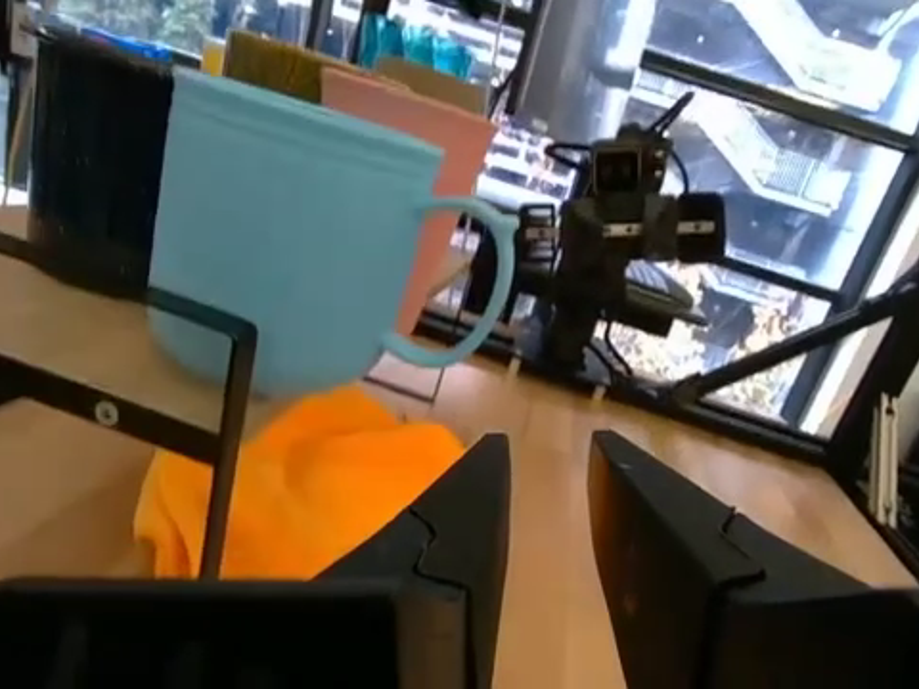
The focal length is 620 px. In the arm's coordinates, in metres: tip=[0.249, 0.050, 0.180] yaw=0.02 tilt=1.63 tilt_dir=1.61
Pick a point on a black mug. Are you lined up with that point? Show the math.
Black mug: pixel (100, 85)
Spot straight below the gripper: below the picture
Offset right in the picture ≈ -0.160 m
Offset up in the picture ≈ 0.128 m
Picture right, in the arm's axes = (cos(yaw), sin(yaw)) = (cos(0.02), sin(0.02)) = (1.000, 0.020)
Picture up, in the arm's axes = (-sin(yaw), cos(yaw)) = (-0.020, 1.000)
Move = offset right × picture right + offset up × picture up = -0.160 × (1.000, 0.020) + 0.128 × (-0.020, 1.000) = (-0.163, 0.125) m
Target = tip + move = (0.249, 0.050) + (-0.163, 0.125) = (0.086, 0.175) m
Length of the move = √((-0.163)² + 0.125²) = 0.205 m
Lined up (within 0.02 m)? 0.205 ≥ 0.02, so no
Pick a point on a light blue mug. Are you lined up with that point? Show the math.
Light blue mug: pixel (297, 203)
Spot straight below the gripper: below the picture
Offset right in the picture ≈ -0.074 m
Offset up in the picture ≈ 0.084 m
Picture right, in the arm's axes = (cos(yaw), sin(yaw)) = (cos(0.02), sin(0.02)) = (1.000, 0.020)
Picture up, in the arm's axes = (-sin(yaw), cos(yaw)) = (-0.020, 1.000)
Move = offset right × picture right + offset up × picture up = -0.074 × (1.000, 0.020) + 0.084 × (-0.020, 1.000) = (-0.076, 0.083) m
Target = tip + move = (0.249, 0.050) + (-0.076, 0.083) = (0.173, 0.133) m
Length of the move = √((-0.076)² + 0.083²) = 0.113 m
Lined up (within 0.02 m)? 0.113 ≥ 0.02, so no
